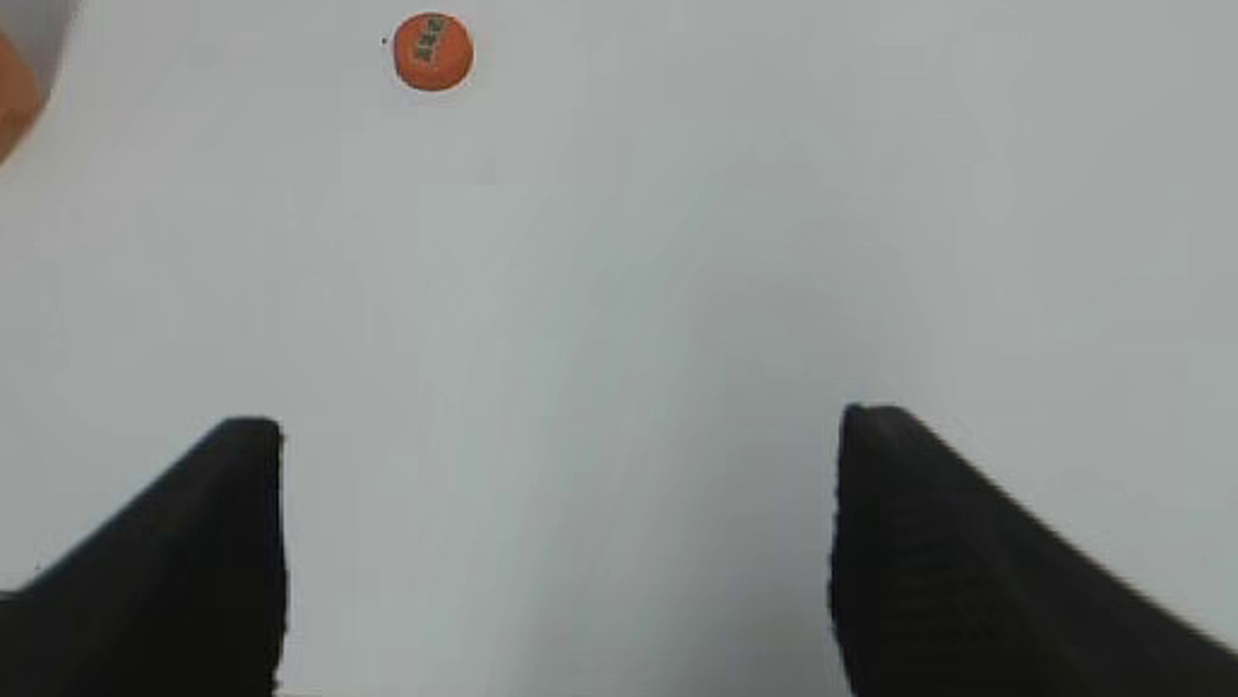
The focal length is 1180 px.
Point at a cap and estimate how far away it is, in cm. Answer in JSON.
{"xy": [431, 49], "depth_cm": 43.8}
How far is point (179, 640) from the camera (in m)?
0.090
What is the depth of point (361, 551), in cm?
36.6
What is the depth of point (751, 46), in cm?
45.6
